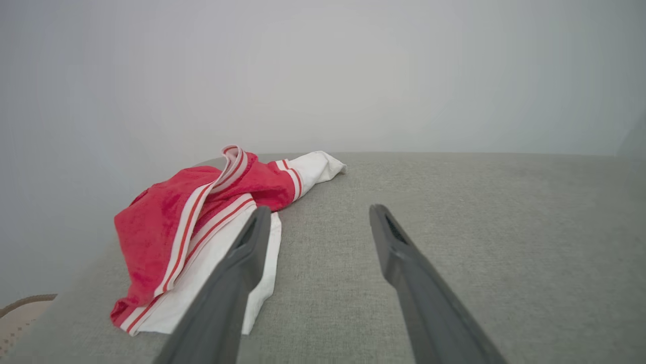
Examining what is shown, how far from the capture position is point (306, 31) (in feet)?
1.596

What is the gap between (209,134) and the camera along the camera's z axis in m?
0.603

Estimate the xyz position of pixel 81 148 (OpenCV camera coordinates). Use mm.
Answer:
(-617, -65, 613)

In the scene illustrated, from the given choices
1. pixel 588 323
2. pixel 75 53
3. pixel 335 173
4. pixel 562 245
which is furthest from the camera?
pixel 75 53

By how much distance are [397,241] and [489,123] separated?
0.630 meters

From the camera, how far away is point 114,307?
0.696ft

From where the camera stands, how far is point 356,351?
181 millimetres

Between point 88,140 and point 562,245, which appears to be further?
point 88,140

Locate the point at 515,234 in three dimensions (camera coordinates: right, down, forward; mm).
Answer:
(204, 64, 254)

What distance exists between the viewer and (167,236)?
23.0 centimetres

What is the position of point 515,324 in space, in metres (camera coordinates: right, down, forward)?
(0.151, 0.117, 0.185)

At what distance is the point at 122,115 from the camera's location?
0.573 meters

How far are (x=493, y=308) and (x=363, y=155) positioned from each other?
292 millimetres

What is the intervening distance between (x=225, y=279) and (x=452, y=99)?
60.7 cm

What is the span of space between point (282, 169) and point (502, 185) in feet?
0.977

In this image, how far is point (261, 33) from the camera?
0.489 meters

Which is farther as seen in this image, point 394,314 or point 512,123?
point 512,123

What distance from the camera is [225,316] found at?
2.49 inches

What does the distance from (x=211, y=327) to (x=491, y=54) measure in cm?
64.3

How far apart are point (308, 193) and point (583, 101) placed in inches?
26.59

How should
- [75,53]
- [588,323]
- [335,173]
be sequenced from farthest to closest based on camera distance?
1. [75,53]
2. [335,173]
3. [588,323]

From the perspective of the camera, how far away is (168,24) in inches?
18.81

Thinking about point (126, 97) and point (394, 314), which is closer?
point (394, 314)
